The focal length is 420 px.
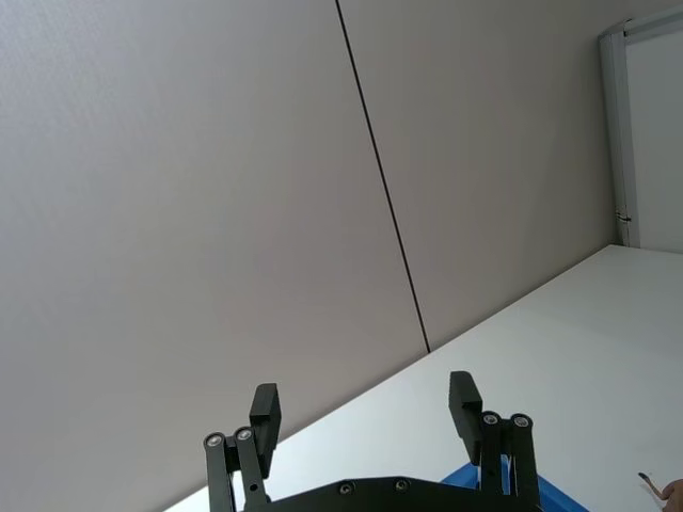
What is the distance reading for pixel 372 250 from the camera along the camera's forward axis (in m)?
0.548

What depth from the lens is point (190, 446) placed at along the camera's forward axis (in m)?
0.476

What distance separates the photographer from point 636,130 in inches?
25.63

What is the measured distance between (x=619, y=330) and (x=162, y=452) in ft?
1.873

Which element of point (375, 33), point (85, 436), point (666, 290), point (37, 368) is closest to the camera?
point (37, 368)

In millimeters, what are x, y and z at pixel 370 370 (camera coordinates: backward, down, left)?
(-573, 165, -37)

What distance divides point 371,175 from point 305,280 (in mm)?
155

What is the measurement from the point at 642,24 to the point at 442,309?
1.635ft

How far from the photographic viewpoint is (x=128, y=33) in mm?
393

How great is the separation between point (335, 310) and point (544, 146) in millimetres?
419

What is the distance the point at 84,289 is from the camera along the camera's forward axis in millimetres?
408

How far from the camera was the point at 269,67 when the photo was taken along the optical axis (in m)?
0.456

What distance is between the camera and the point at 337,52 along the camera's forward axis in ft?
1.600

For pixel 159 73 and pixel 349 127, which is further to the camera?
pixel 349 127

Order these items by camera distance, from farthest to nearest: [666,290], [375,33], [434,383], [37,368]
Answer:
[666,290]
[434,383]
[375,33]
[37,368]

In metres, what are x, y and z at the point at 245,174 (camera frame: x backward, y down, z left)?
(-0.462, -0.083, 0.107)

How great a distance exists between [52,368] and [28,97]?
0.828 ft

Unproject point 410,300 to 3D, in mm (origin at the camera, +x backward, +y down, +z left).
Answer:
(-587, 70, -93)

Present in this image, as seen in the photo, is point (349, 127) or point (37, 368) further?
point (349, 127)

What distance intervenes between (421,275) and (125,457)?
414 mm

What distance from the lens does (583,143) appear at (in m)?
0.689

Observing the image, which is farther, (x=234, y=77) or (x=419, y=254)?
(x=419, y=254)

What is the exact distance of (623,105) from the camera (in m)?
0.654
